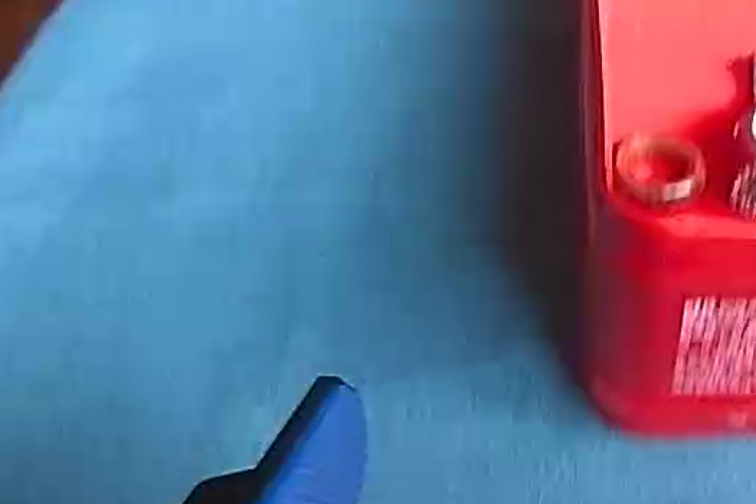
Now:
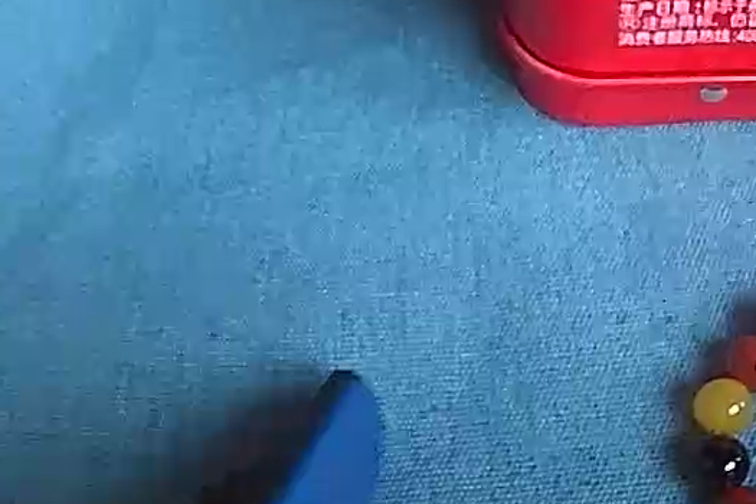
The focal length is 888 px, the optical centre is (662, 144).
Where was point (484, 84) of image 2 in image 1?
[566, 399]
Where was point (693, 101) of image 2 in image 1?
[722, 422]
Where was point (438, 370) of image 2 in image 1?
out of view
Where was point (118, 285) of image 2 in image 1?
out of view
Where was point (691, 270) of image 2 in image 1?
out of view
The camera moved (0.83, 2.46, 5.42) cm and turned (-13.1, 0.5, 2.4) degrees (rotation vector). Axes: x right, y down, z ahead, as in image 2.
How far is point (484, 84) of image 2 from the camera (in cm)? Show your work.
In image 1: (566, 399)
Lens distortion: too large to triangulate
Depth by eye: about 15.9 cm
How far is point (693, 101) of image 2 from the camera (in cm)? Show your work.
In image 1: (722, 422)
Lens distortion: too large to triangulate
Depth by eye: about 15.0 cm
